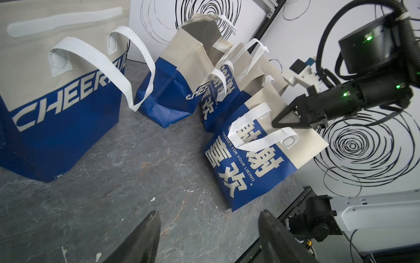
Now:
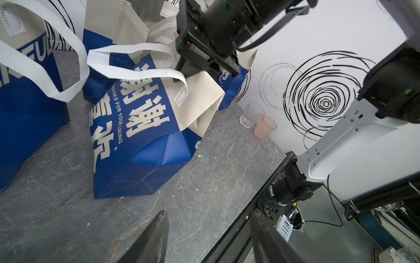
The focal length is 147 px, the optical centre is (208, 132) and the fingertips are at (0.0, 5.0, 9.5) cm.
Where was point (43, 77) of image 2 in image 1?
[129, 92]
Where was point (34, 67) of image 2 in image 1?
[127, 84]
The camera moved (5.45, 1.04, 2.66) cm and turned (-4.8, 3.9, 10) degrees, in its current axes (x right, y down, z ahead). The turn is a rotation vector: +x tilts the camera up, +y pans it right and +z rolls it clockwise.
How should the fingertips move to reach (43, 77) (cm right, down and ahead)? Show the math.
Match in image 1: (129, 92)
Lens distortion: small
Without the rotation = (129, 92) rotated by (4.8, -3.9, -10) degrees = (106, 93)
Shift in x = 106 − 43 = 63 px
Pixels from centre = 106 − 208 = -102 px
Depth = (focal length × move right − pixels from centre × move ahead) / shift = (147 × 5.45 − (-102) × 2.66) / 63 = (801.15 − (-271.32)) / 63 = 1072.47 / 63 = 17.0 cm
Right of the camera ≈ -19.1 cm
Down from the camera ≈ -6.0 cm
From the fingertips = (right, down, depth) − fingertips = (-19.1, -6.0, 17.0) − (0.0, 5.0, 9.5) = (-19.1, -11.0, 7.5) cm
Between the fingers? no
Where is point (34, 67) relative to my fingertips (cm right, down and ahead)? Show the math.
Match in image 1: (127, 84)
Lens distortion: small
Without the rotation = (127, 84) rotated by (4.8, -3.9, -10) degrees = (102, 85)
Shift in x = 102 − 34 = 68 px
Pixels from centre = 102 − 208 = -106 px
Depth = (focal length × move right − pixels from centre × move ahead) / shift = (147 × 5.45 − (-106) × 2.66) / 68 = (801.15 − (-281.96)) / 68 = 1083.11 / 68 = 15.9 cm
Right of the camera ≈ -18.9 cm
Down from the camera ≈ -6.6 cm
From the fingertips = (right, down, depth) − fingertips = (-18.9, -6.6, 15.9) − (0.0, 5.0, 9.5) = (-18.9, -11.6, 6.4) cm
Between the fingers? no
